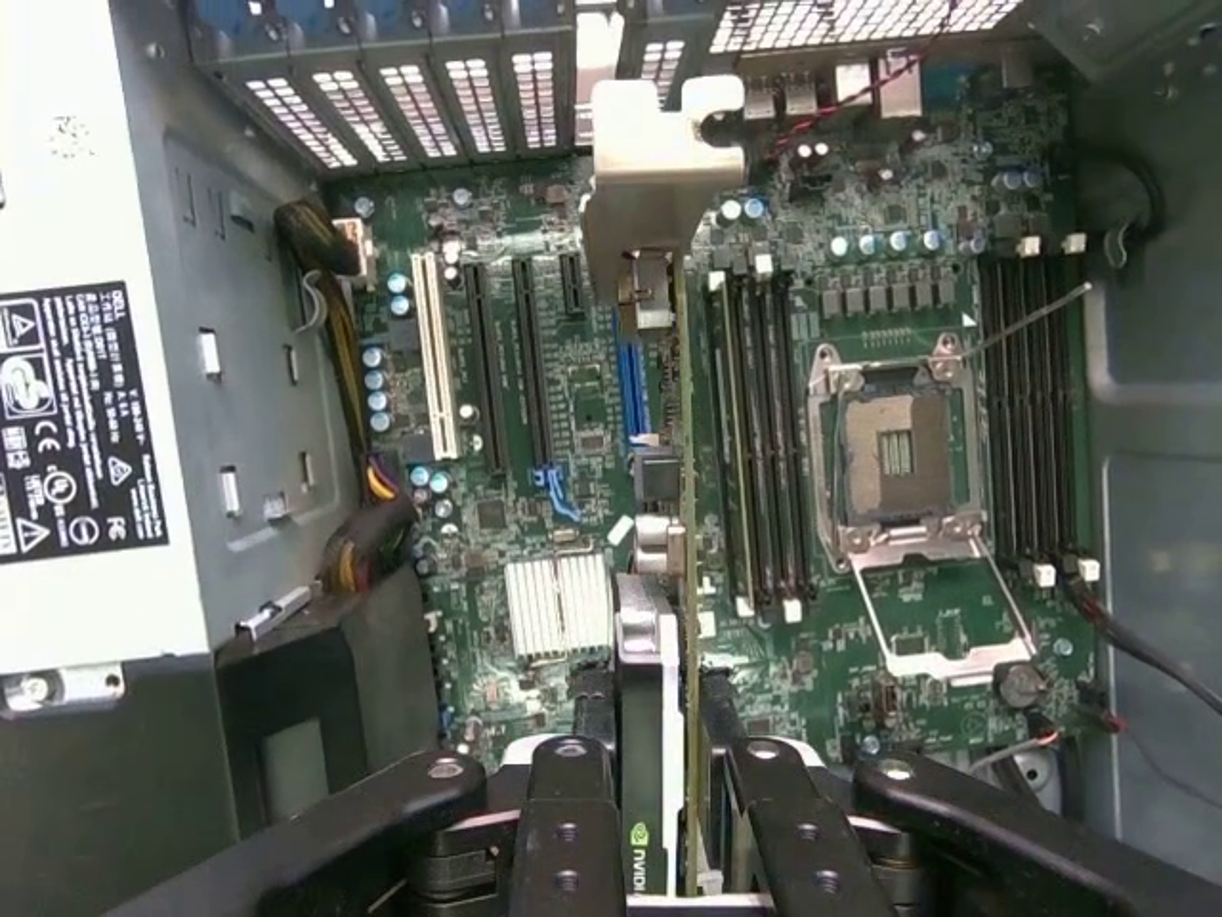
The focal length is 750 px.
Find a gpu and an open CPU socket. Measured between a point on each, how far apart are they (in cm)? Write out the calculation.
Gpu: pixel (657, 650), depth ≈ 13.8 cm
Open CPU socket: pixel (890, 447), depth ≈ 33.5 cm
Gap across the image ≈ 12.4 cm
Depth gap = 33.5 - 13.8 = 19.7 cm
Distance = √(gap across the image² + depth gap²) = √(12.4² + 19.7²) = 23.3 cm
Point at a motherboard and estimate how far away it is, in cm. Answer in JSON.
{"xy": [552, 553], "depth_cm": 33.3}
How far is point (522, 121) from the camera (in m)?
0.278
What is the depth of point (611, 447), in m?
0.331
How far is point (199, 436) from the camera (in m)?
0.194
